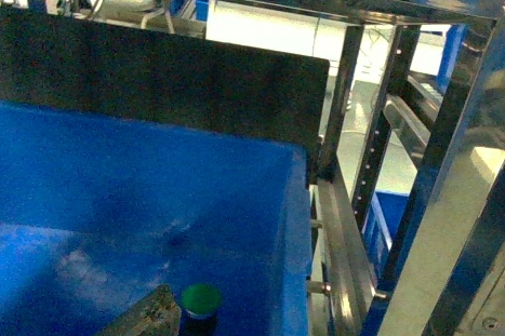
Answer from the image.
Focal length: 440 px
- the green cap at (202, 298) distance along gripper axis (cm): 23.1
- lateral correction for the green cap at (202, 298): left
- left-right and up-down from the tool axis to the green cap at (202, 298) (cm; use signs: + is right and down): -12.1, 21.8
